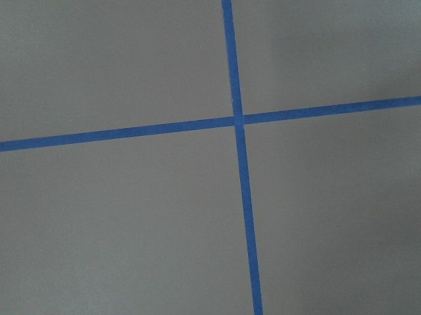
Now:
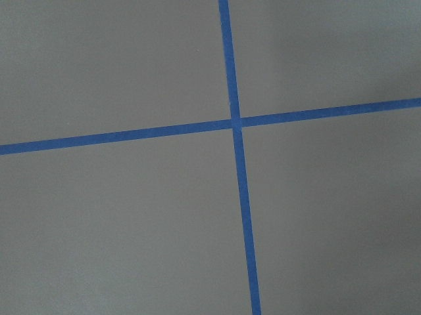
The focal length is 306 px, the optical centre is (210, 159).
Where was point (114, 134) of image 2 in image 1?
[116, 131]
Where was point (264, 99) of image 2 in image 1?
[266, 96]
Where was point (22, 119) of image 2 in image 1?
[23, 116]
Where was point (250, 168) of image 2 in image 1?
[252, 166]
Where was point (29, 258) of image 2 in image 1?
[30, 256]
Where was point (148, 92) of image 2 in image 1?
[150, 88]
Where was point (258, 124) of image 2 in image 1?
[260, 121]
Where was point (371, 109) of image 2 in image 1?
[374, 107]
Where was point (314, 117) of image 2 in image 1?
[317, 115]
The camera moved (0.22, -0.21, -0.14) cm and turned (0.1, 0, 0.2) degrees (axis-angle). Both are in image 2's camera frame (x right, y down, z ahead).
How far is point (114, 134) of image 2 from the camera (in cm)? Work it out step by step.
Match in image 1: (116, 131)
Lens distortion: small
Without the rotation = (116, 131) rotated by (-0.1, 0, -0.2) degrees = (116, 132)
Shift in x = 116 − 114 = 2 px, too small to triangulate
Depth by eye ≈ 32.0 cm
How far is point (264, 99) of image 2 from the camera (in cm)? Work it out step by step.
Match in image 1: (266, 96)
Lens distortion: small
Without the rotation = (266, 96) rotated by (-0.1, 0, -0.2) degrees = (266, 96)
Shift in y = 96 − 99 = -3 px, too small to triangulate
Depth by eye ≈ 32.3 cm
